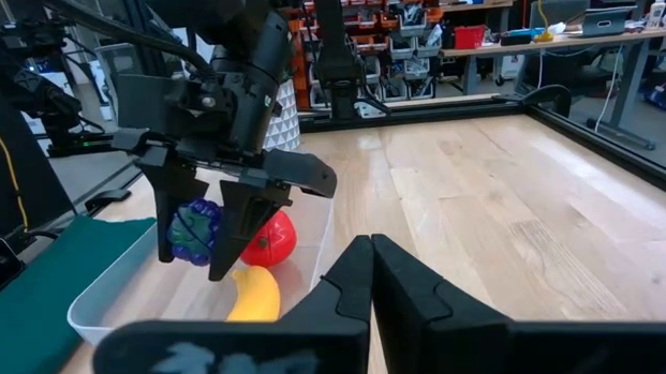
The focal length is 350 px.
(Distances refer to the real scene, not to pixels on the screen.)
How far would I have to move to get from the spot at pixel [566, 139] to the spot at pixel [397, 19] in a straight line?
Approximately 181.0 centimeters.

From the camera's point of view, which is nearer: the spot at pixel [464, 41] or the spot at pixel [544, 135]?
The spot at pixel [544, 135].

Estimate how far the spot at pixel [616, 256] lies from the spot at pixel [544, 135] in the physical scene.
Approximately 32.3 centimeters.

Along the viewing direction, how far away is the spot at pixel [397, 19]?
Approximately 210.2 centimeters.

